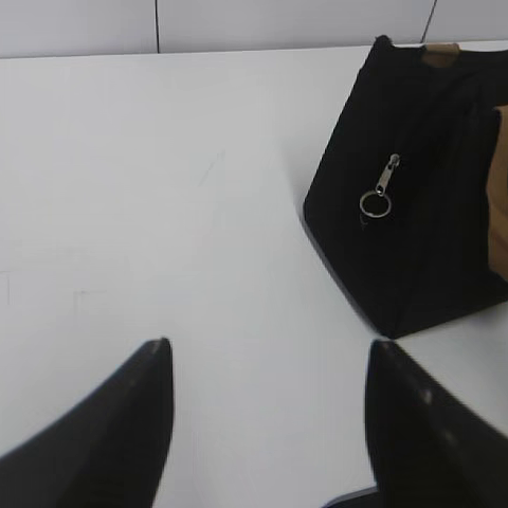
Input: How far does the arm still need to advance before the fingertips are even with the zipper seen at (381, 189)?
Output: Close to 0.234 m.
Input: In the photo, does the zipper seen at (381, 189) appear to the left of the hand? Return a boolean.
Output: false
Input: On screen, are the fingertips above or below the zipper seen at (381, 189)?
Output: The fingertips appear below the zipper seen at (381, 189) in the image.
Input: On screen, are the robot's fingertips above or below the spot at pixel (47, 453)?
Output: In the image, the robot's fingertips are above the spot at pixel (47, 453).
